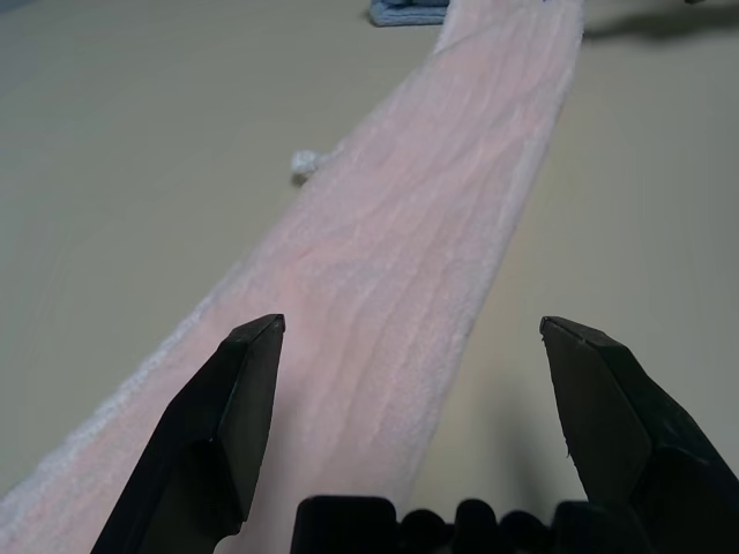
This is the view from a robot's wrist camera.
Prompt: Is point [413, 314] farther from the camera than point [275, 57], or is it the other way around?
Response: point [275, 57]

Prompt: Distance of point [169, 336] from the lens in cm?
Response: 21.2 cm

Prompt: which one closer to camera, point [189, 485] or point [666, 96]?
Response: point [189, 485]

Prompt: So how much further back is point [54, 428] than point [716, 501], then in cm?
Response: 12.7 cm

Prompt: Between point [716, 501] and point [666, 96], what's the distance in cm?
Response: 30.5 cm

